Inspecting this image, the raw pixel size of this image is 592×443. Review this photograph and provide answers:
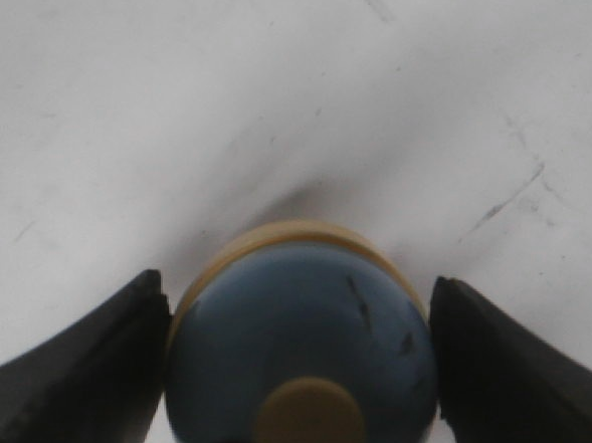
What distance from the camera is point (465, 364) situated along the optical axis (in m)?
0.101

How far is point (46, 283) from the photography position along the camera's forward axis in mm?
176

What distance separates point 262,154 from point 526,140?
0.097 metres

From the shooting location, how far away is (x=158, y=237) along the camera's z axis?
17.6 centimetres

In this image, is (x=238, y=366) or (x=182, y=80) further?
(x=182, y=80)

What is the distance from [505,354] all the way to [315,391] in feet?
0.110

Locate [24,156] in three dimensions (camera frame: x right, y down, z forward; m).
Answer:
(-0.095, -0.023, 0.175)

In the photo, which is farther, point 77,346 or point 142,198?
point 142,198

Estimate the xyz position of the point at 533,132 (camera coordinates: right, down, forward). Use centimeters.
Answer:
(8.8, -3.3, 18.0)

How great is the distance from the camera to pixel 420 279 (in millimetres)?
180

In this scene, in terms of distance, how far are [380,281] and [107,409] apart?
55mm

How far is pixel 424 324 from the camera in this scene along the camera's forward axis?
10.5cm

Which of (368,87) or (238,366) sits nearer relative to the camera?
(238,366)

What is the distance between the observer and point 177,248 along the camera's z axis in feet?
0.579

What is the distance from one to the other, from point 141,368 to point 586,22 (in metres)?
0.191

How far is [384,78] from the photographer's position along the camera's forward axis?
178mm

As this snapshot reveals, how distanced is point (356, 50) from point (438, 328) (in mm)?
108

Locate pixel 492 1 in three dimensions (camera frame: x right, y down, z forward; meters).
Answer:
(0.073, -0.082, 0.179)

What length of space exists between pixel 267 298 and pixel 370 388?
0.080 ft

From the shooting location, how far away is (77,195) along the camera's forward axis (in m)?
0.176

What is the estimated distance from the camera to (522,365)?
81 millimetres
